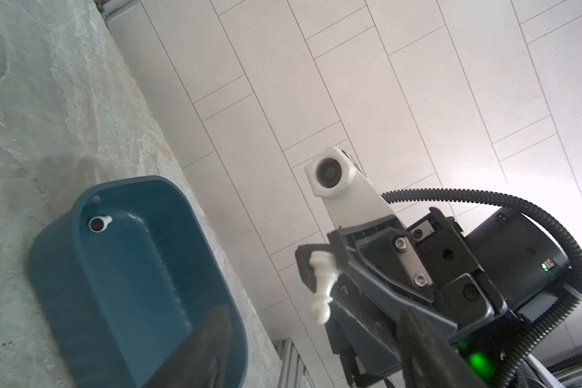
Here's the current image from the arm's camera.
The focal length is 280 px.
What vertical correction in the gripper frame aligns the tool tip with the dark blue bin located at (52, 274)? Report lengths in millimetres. 88 millimeters down
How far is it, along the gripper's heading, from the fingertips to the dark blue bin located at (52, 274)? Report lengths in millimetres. 103 millimeters
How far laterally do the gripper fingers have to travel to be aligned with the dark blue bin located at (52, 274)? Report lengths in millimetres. 203 millimeters left
